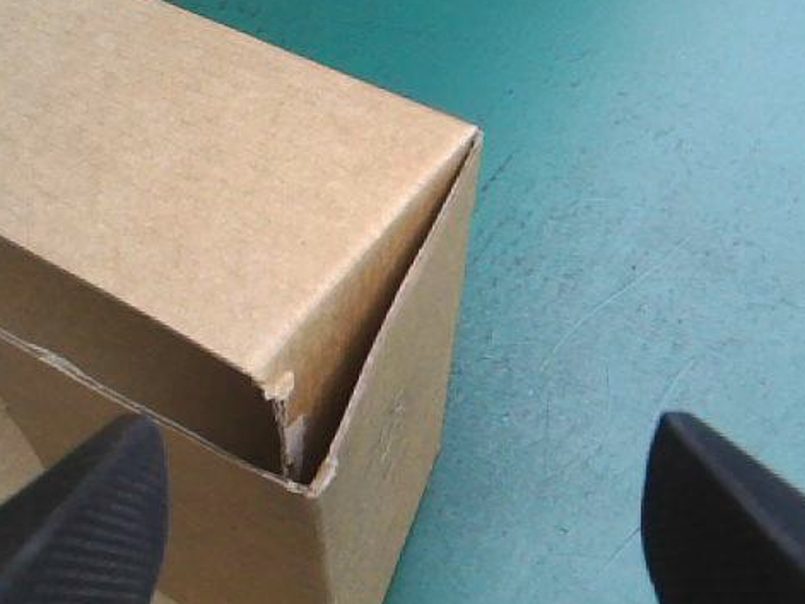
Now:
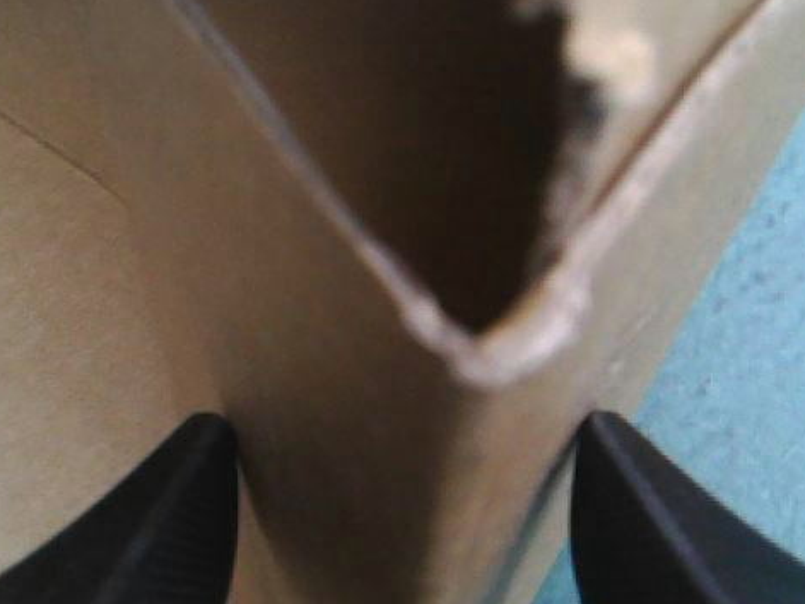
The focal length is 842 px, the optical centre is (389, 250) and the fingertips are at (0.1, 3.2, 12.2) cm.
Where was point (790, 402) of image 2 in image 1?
[541, 335]
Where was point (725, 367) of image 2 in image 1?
[501, 320]
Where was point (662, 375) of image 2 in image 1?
[463, 331]
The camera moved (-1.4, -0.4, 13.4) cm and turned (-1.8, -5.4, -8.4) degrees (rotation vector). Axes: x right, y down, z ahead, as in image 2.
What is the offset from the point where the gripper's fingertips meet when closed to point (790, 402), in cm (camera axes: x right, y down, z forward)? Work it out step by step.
In image 1: (541, 335)
Lens distortion: small
With the camera's turn undone = (541, 335) rotated by (1.8, 5.4, 8.4) degrees = (611, 337)
Shift in x = 611 - 790 = -179 px
Pixels from centre = 611 - 389 = 222 px
Depth = (focal length * move right - pixels from centre * move ahead) / shift = (842 * (-1.4) - 222 * 13.4) / (-179) = (-1178.8 - 2974.8) / (-179) = -4153.6 / (-179) = 23.2 cm
Right of the camera ≈ 10.9 cm
Down from the camera ≈ 4.1 cm
Offset = (right, down, depth) - fingertips = (10.9, 4.1, 23.2) - (0.1, 3.2, 12.2) = (10.8, 0.9, 11.0) cm
Is that point where the fingertips would close? no
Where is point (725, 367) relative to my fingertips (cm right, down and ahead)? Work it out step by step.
In image 1: (501, 320)
Lens distortion: small
With the camera's turn undone = (501, 320) rotated by (1.8, 5.4, 8.4) degrees = (573, 316)
Shift in x = 573 - 725 = -152 px
Pixels from centre = 573 - 389 = 184 px
Depth = (focal length * move right - pixels from centre * move ahead) / shift = (842 * (-1.4) - 184 * 13.4) / (-152) = (-1178.8 - 2465.6) / (-152) = -3644.4 / (-152) = 24.0 cm
Right of the camera = (x - centre x) * depth / focal length = (725 - 389) * 24.0 / 842 = 9.6 cm
Down from the camera = (y - centre y) * depth / focal length = (367 - 250) * 24.0 / 842 = 3.3 cm
Offset = (right, down, depth) - fingertips = (9.6, 3.3, 24.0) - (0.1, 3.2, 12.2) = (9.5, 0.1, 11.8) cm
Is that point where the fingertips would close? no
